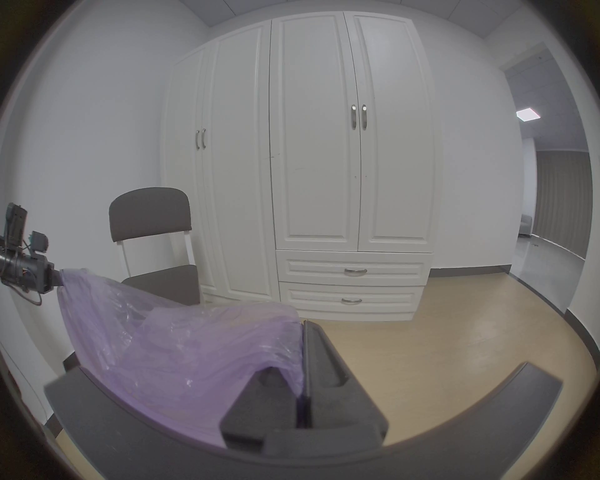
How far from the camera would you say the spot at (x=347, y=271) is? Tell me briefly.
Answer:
76.9 centimeters from the camera.
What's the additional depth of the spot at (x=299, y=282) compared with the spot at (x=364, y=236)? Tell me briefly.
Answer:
About 12.7 centimeters.
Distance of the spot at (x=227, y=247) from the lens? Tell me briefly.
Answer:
The depth is 86.4 centimeters.
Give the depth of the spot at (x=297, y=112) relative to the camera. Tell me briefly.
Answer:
Maybe 60.0 centimeters.
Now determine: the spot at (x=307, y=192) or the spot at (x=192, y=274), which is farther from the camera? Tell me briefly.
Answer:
Probably the spot at (x=307, y=192).
